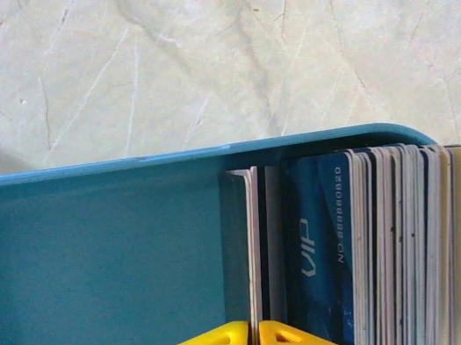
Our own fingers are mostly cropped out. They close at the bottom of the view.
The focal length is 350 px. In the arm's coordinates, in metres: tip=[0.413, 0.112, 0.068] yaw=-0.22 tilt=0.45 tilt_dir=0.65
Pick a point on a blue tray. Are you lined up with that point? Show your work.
Blue tray: pixel (99, 263)
Where the gripper would land: (220, 289)
Error right in the image ~ -0.044 m
Error up in the image ~ 0.012 m
Image right, in the arm's axes = (cos(yaw), sin(yaw)) = (cos(-0.22), sin(-0.22)) = (0.976, -0.218)
Image up, in the arm's axes = (-sin(yaw), cos(yaw)) = (0.218, 0.976)
Move = error right * image right + error up * image up = -0.044 * (0.976, -0.218) + 0.012 * (0.218, 0.976) = (-0.040, 0.021) m
Goal = tip + move = (0.413, 0.112) + (-0.040, 0.021) = (0.373, 0.133) m
Length of the move = sqrt((-0.040)**2 + 0.021**2) = 0.045 m
Lined up (within 0.02 m)? 0.045 >= 0.02, so no
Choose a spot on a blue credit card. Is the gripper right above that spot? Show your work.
Blue credit card: pixel (316, 182)
Where the gripper would land: (220, 289)
Error right in the image ~ 0.023 m
Error up in the image ~ 0.042 m
Image right, in the arm's axes = (cos(yaw), sin(yaw)) = (cos(-0.22), sin(-0.22)) = (0.976, -0.218)
Image up, in the arm's axes = (-sin(yaw), cos(yaw)) = (0.218, 0.976)
Move = error right * image right + error up * image up = 0.023 * (0.976, -0.218) + 0.042 * (0.218, 0.976) = (0.032, 0.036) m
Goal = tip + move = (0.413, 0.112) + (0.032, 0.036) = (0.445, 0.148) m
Length of the move = sqrt(0.032**2 + 0.036**2) = 0.048 m
Lined up (within 0.02 m)? 0.048 >= 0.02, so no
